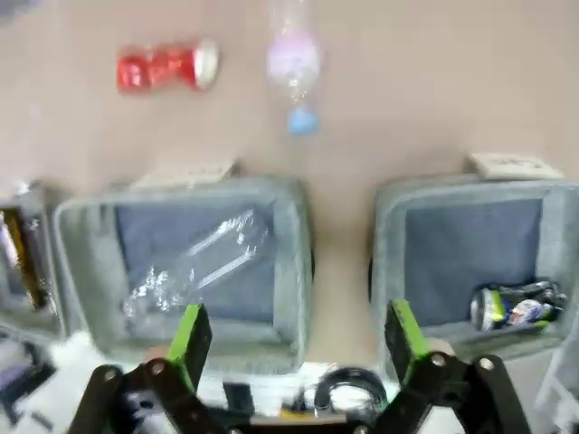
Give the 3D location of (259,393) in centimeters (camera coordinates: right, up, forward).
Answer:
(-6.5, -35.6, 61.9)

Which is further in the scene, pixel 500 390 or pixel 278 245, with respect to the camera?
pixel 278 245

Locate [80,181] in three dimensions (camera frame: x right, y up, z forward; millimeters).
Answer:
(-319, 64, 425)

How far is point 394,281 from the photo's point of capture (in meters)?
0.384

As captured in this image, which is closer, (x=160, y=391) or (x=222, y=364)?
(x=160, y=391)

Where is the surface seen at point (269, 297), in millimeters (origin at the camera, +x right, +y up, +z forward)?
(-27, -95, 410)

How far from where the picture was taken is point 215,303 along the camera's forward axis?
423 mm

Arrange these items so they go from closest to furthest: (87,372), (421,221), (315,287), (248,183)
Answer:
(248,183)
(421,221)
(315,287)
(87,372)

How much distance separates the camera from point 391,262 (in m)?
0.378

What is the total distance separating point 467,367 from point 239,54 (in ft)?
1.273

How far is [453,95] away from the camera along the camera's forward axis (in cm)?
33.5

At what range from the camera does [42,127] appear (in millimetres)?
417

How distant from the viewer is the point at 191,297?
16.68 inches

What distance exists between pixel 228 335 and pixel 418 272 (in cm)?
26.2

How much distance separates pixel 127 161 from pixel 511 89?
518 millimetres

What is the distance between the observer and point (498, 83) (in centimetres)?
32.1

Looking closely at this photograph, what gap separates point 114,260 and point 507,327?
0.567 meters

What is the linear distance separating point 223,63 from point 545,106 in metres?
0.423

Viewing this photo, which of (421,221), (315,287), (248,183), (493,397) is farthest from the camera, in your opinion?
(315,287)

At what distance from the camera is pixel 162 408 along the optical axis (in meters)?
0.079

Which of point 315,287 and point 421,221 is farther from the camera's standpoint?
point 315,287

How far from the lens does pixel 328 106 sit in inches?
14.15

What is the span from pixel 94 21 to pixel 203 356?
51.5 cm
